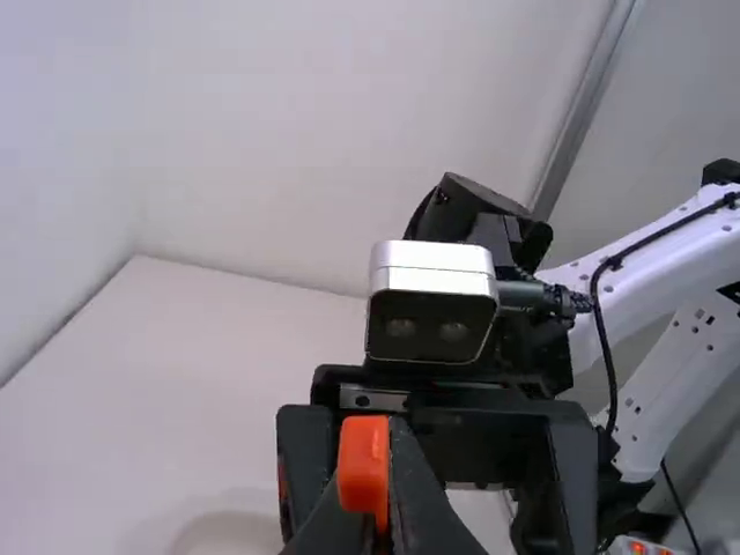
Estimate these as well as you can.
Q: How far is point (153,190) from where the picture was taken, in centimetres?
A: approximately 88.9 cm
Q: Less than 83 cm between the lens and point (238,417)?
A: yes
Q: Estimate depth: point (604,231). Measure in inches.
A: approximately 36.8 in
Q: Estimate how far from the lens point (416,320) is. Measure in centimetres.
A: approximately 15.4 cm
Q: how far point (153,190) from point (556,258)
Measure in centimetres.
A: approximately 83.8 cm
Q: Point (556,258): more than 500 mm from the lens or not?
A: yes
